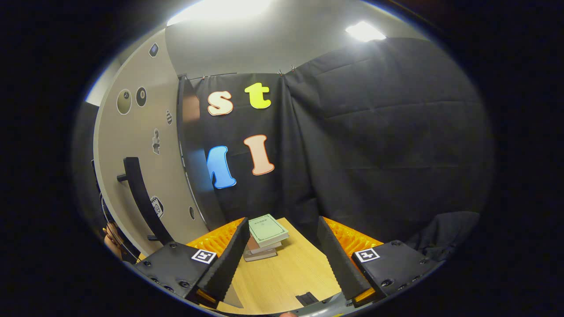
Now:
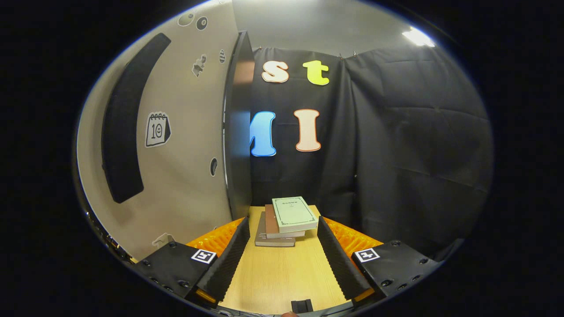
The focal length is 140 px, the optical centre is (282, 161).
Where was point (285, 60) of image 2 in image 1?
[227, 88]
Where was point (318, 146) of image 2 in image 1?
[272, 167]
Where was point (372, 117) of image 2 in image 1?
[315, 130]
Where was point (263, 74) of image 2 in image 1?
[209, 108]
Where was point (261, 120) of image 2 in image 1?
[216, 156]
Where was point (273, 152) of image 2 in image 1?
[234, 182]
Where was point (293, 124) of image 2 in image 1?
[245, 153]
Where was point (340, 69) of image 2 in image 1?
[280, 87]
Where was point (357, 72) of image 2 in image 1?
[296, 88]
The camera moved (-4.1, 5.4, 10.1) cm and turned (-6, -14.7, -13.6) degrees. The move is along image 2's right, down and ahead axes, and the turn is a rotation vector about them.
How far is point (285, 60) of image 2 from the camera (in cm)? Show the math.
In image 1: (227, 88)
Lens distortion: too large to triangulate
Depth ≈ 73.4 cm
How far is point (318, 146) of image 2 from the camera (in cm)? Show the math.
In image 1: (272, 167)
Lens distortion: small
Corrected for the turn = (272, 167) rotated by (6, 14.7, 13.6) degrees = (309, 154)
Parallax in x = 309 - 318 = -9 px, too small to triangulate
Depth ≈ 82.7 cm
